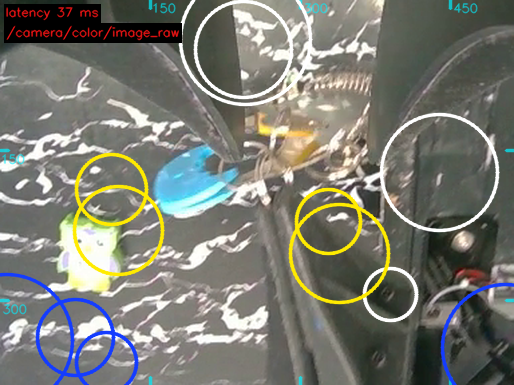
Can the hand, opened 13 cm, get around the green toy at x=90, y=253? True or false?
true
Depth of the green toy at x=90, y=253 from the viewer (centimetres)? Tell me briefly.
Depth: 47.8 cm.
